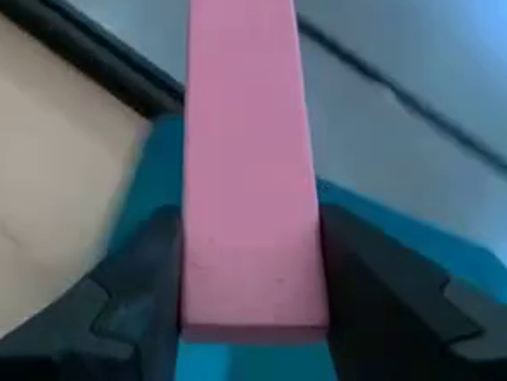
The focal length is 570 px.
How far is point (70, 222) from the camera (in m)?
0.271
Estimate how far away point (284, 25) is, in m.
0.125
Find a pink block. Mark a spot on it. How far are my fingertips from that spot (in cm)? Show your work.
Where the fingertips would meet: pixel (247, 241), depth ~ 10.9 cm
Pink block: pixel (253, 276), depth ~ 9.3 cm
Forward = object depth - fingertip depth = 9.3 - 10.9 = -1.6 cm
Right of the fingertips ~ 0.0 cm
Down from the fingertips ~ 0.3 cm
Straight-line distance = sqrt(forward**2 + right**2 + down**2) = sqrt((-1.6)**2 + 0.0**2 + 0.3**2) = 1.6 cm
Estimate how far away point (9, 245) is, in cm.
25.5
